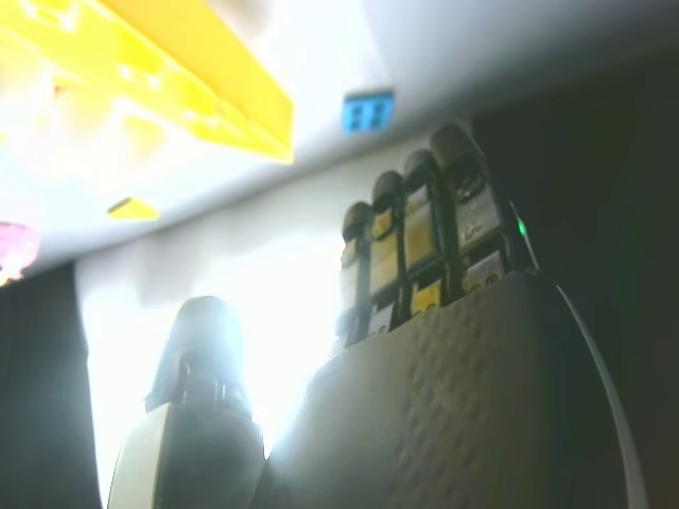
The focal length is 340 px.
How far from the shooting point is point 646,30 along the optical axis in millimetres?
287

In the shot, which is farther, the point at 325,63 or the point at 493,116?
the point at 493,116

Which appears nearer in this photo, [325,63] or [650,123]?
[325,63]

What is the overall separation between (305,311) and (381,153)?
20.0cm

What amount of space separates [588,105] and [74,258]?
2.200ft

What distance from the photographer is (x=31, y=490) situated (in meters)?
0.457

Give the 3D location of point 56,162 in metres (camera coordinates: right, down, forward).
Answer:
(-0.186, -0.062, 0.207)

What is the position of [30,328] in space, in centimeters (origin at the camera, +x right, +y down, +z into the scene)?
(-50.2, 9.7, 51.4)

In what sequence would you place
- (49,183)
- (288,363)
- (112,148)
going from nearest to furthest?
1. (112,148)
2. (49,183)
3. (288,363)

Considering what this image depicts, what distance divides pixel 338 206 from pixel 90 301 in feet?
1.271

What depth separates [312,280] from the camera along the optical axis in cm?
39.5

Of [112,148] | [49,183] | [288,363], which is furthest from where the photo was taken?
[288,363]

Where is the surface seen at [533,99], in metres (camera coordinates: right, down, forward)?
(0.178, -0.170, 0.353)

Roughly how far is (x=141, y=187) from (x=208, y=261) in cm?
11.8

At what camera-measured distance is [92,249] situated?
0.475 meters

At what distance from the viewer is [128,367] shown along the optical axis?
1.489 feet

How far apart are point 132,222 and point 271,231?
0.173 metres

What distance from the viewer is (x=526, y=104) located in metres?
0.354

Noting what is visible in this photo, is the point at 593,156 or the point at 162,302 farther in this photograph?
the point at 162,302

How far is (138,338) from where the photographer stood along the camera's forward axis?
0.456 meters

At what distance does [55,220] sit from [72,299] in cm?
18.4

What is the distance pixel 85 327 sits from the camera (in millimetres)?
480

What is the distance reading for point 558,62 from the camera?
1.004 ft
